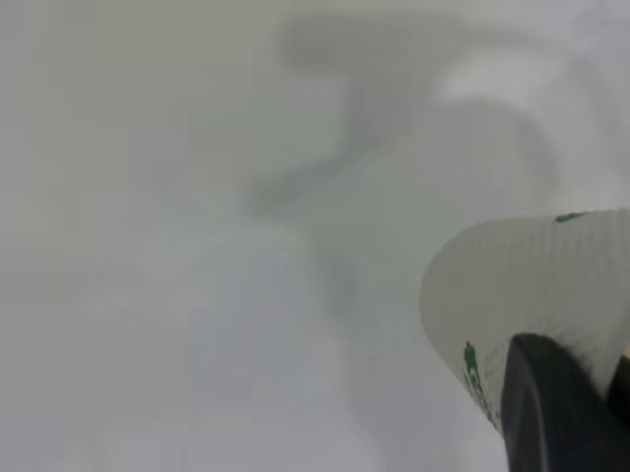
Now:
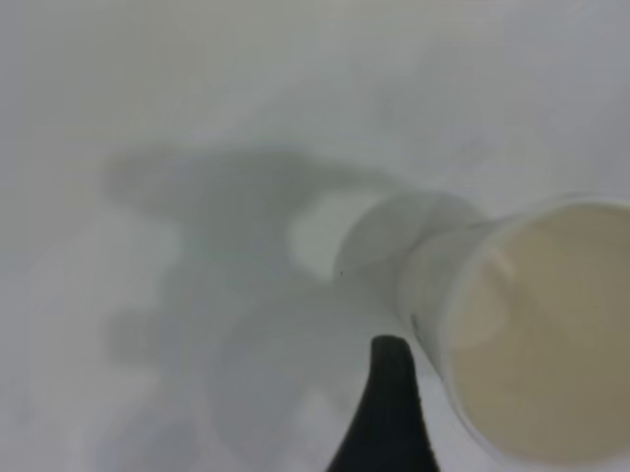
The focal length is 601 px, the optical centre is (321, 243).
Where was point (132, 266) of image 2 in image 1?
[255, 103]
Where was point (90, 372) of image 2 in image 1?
[214, 186]
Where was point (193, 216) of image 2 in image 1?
[309, 64]
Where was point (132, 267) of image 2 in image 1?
[254, 103]
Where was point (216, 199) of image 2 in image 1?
[331, 50]
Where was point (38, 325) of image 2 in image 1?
[178, 142]
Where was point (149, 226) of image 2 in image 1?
[272, 69]
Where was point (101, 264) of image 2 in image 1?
[231, 97]
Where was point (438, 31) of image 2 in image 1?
out of view
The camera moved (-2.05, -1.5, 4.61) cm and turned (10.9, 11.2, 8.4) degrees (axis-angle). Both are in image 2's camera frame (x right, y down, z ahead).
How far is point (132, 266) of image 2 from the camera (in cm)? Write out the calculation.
Same point in image 1: (255, 103)
Lens distortion: small
Corrected for the turn = (255, 103) rotated by (-10.9, -11.2, -8.4) degrees = (123, 236)
Disparity in y = 236 − 266 = -30 px
Pixels from centre = 236 − 243 = -7 px
Depth = (focal length × move down − pixels from centre × move ahead) ÷ disparity = (601 × (-1.5) − (-7) × 4.61) ÷ (-30) = (-901.5 − (-32.27)) ÷ (-30) = -869.23 ÷ (-30) = 29.0 cm
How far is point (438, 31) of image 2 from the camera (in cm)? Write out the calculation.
Same point in image 1: out of view, so can't triangulate
Depth ≈ 30.4 cm
